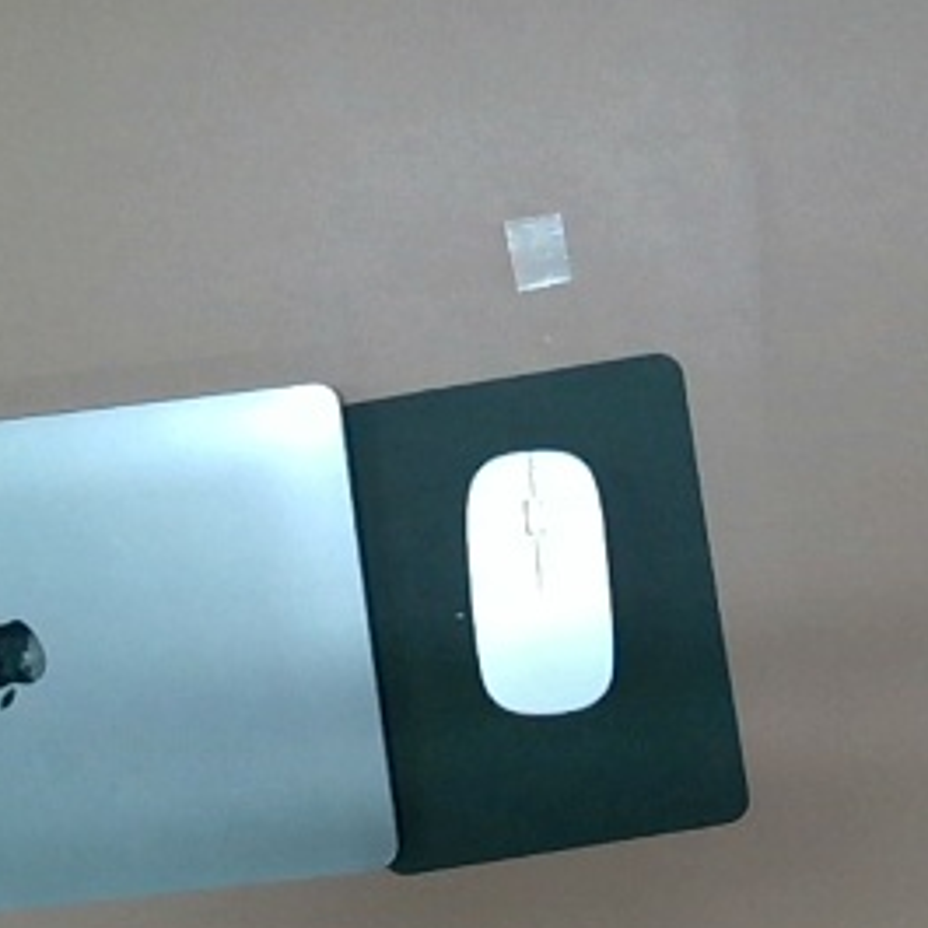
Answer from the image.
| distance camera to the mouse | 58.3 cm |
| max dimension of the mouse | 11.5 cm |
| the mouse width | 6.0 cm |
